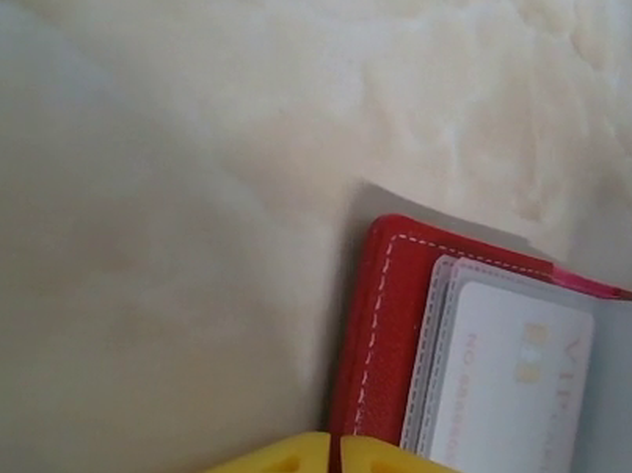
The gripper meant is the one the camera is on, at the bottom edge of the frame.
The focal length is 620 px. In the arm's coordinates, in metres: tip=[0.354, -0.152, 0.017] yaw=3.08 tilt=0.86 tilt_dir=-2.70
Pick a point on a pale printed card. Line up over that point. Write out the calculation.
Pale printed card: pixel (512, 384)
Where the gripper would land: (307, 453)
Error right in the picture ≈ 0.038 m
Error up in the picture ≈ 0.006 m
Picture right, in the arm's axes = (cos(yaw), sin(yaw)) = (cos(3.08), sin(3.08)) = (-0.998, 0.062)
Picture up, in the arm's axes = (-sin(yaw), cos(yaw)) = (-0.062, -0.998)
Move = error right × picture right + error up × picture up = 0.038 × (-0.998, 0.062) + 0.006 × (-0.062, -0.998) = (-0.038, -0.004) m
Goal = tip + move = (0.354, -0.152) + (-0.038, -0.004) = (0.316, -0.156) m
Length of the move = √((-0.038)² + (-0.004)²) = 0.038 m
Already lined up (within 0.02 m)? 0.038 ≥ 0.02, so no
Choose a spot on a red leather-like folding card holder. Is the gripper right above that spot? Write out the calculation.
Red leather-like folding card holder: pixel (378, 329)
Where the gripper would land: (307, 453)
Error right in the picture ≈ 0.007 m
Error up in the picture ≈ 0.020 m
Picture right, in the arm's axes = (cos(yaw), sin(yaw)) = (cos(3.08), sin(3.08)) = (-0.998, 0.062)
Picture up, in the arm's axes = (-sin(yaw), cos(yaw)) = (-0.062, -0.998)
Move = error right × picture right + error up × picture up = 0.007 × (-0.998, 0.062) + 0.020 × (-0.062, -0.998) = (-0.008, -0.020) m
Goal = tip + move = (0.354, -0.152) + (-0.008, -0.020) = (0.346, -0.172) m
Length of the move = √((-0.008)² + (-0.020)²) = 0.022 m
Lined up (within 0.02 m)? 0.022 ≥ 0.02, so no
